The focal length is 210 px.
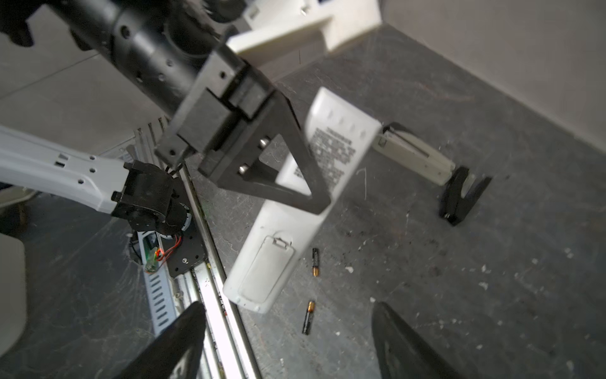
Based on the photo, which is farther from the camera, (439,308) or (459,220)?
(459,220)

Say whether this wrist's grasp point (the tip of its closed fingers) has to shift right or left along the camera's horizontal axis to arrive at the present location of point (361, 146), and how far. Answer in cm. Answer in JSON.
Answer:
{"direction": "right", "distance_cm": 5.1}

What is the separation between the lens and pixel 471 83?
510 millimetres

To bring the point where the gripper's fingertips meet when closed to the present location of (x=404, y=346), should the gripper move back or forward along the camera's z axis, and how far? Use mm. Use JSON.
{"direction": "back", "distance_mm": 23}

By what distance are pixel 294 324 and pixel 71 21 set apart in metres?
0.38

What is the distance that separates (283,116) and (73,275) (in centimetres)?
55.0

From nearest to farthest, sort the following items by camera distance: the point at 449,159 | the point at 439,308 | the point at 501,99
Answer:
the point at 439,308
the point at 449,159
the point at 501,99

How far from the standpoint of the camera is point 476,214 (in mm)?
372

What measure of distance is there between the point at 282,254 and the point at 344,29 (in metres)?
0.15

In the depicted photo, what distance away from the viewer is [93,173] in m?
0.28

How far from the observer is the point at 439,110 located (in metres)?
0.48

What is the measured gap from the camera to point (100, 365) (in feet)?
1.11

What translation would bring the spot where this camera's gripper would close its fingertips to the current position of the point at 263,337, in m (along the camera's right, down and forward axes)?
(-0.039, 0.165, 0.237)

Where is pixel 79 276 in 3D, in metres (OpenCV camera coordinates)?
(-0.411, 0.158, 0.413)

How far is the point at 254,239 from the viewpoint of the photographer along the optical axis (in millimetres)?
170

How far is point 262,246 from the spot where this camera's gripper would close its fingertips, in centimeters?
7.7

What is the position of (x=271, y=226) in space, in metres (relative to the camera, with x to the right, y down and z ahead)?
(-0.014, 0.027, 0.166)

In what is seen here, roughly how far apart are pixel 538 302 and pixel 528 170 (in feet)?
0.73

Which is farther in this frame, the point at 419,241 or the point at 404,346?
the point at 419,241

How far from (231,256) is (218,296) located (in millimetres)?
65

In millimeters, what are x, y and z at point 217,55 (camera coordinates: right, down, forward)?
(-33, -58, 97)

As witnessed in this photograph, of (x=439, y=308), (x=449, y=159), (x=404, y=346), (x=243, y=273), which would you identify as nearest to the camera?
(x=404, y=346)

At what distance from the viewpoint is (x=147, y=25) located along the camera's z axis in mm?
117

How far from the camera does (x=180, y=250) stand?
0.40 m

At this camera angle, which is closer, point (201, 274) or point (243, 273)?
point (243, 273)

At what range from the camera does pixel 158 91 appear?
0.411 feet

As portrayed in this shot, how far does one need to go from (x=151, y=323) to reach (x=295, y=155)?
399 mm
